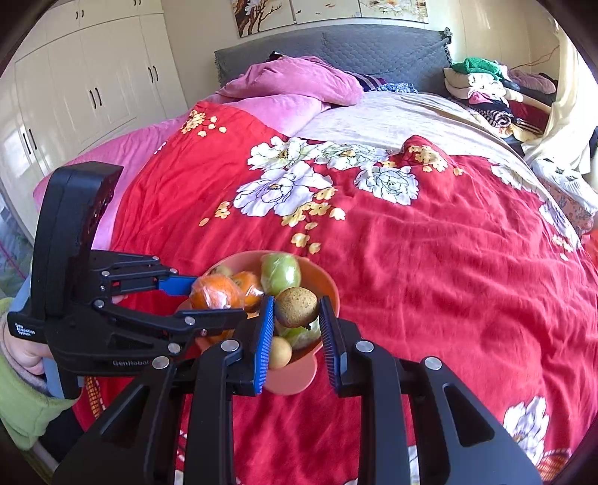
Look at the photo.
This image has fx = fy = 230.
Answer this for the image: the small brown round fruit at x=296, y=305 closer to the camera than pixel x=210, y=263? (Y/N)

Y.

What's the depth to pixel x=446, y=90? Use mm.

Approximately 1211 mm.

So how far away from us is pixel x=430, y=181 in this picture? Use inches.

Approximately 12.2 in.

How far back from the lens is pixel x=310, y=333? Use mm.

Approximately 169 mm.

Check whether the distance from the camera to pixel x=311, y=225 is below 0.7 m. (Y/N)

Y.

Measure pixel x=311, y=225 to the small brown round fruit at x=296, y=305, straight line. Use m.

Approximately 0.186 m.

